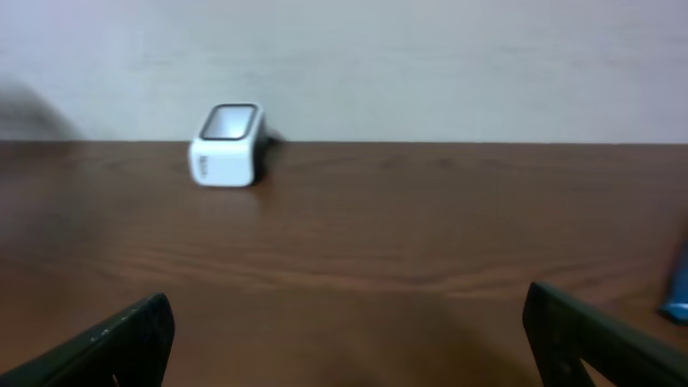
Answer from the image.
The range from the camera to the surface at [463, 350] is ten inches.
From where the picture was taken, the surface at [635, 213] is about sixteen inches away.
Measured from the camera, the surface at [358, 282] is thirteen inches away.
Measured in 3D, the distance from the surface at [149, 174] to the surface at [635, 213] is twenty-six inches.
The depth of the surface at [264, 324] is twelve inches.
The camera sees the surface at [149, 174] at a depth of twenty-one inches.
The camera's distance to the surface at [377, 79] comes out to twenty-two inches.
